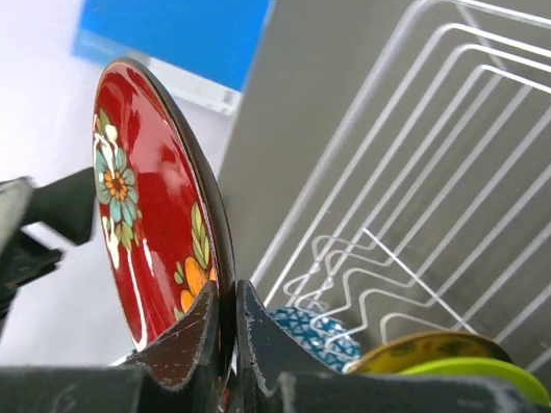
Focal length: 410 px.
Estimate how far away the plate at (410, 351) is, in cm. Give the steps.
Physical span ≈ 9.8 cm
Edge pixels: (362, 357), (496, 343)
Span in pixels = √((496 - 362)² + (357 - 343)²) = 135 px
Distance = focal length × physical span / span in pixels = 410 × 9.8 / 135 = 29.8 cm
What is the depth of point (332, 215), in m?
0.528
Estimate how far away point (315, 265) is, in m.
0.531
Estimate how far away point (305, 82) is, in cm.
62.1
